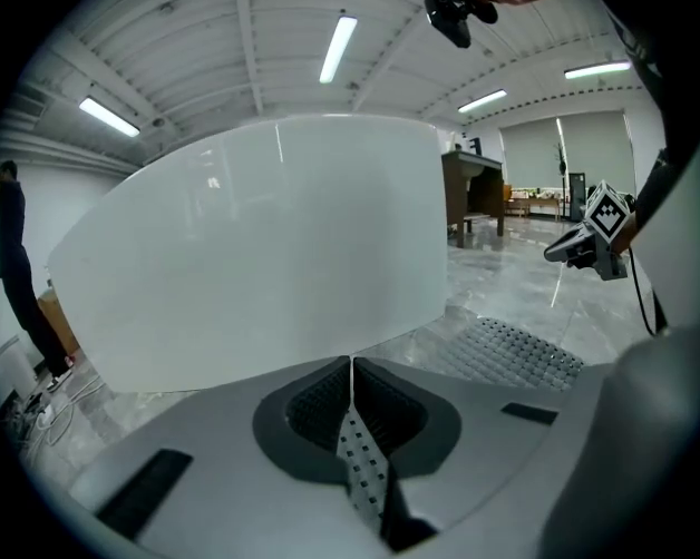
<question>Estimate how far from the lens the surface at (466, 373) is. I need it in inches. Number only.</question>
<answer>11.8</answer>
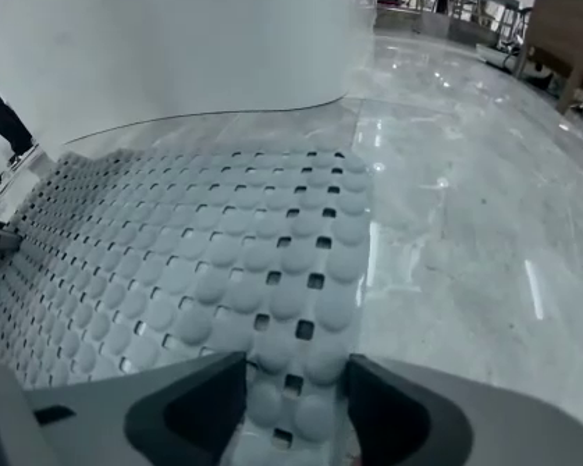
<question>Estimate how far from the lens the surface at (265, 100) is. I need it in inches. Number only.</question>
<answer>11.2</answer>
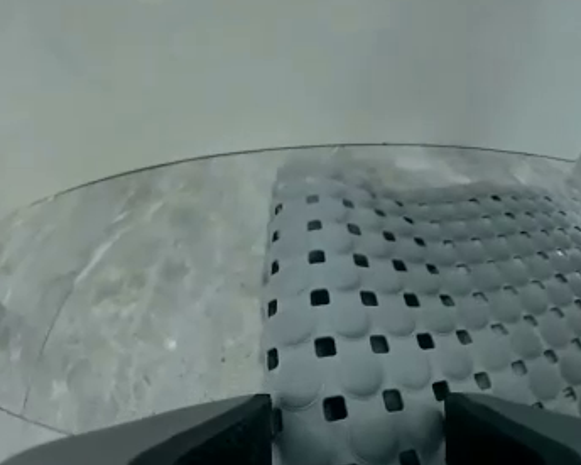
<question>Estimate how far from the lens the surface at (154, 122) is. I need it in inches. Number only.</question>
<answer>14.4</answer>
